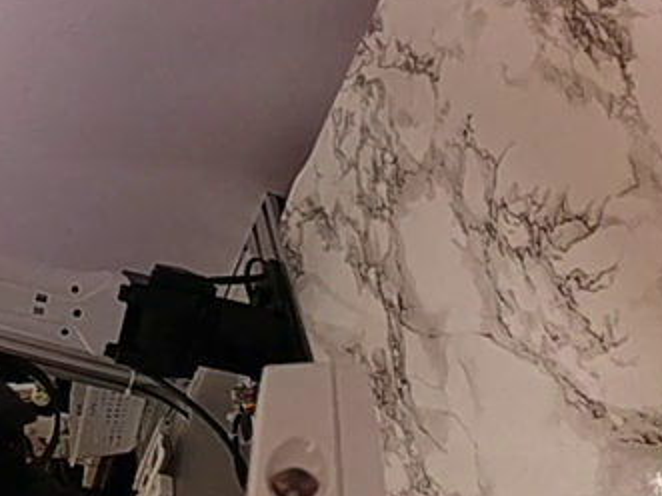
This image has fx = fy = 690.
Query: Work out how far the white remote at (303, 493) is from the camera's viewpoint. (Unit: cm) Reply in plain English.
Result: The white remote at (303, 493) is at a depth of 8.5 cm.
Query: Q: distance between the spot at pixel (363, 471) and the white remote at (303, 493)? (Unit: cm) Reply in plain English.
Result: The direct distance between the spot at pixel (363, 471) and the white remote at (303, 493) works out to 0.8 cm.
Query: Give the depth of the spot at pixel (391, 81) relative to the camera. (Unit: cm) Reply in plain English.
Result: Seen from the camera, the spot at pixel (391, 81) lies at a depth of 53.6 cm.
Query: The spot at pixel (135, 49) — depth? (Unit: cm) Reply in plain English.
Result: From the lens, the spot at pixel (135, 49) is about 64.3 cm away.
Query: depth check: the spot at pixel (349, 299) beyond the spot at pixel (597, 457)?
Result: yep
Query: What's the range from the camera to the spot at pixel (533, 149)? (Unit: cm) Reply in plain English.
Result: Seen from the camera, the spot at pixel (533, 149) lies at a depth of 34.6 cm.
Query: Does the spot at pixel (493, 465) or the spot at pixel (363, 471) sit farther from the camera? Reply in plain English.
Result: When the spot at pixel (493, 465) and the spot at pixel (363, 471) are compared by camera distance, the farther is the spot at pixel (493, 465).
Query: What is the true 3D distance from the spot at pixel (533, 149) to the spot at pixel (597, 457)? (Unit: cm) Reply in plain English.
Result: The spot at pixel (597, 457) lies at a distance from the spot at pixel (533, 149) of about 16.3 cm.
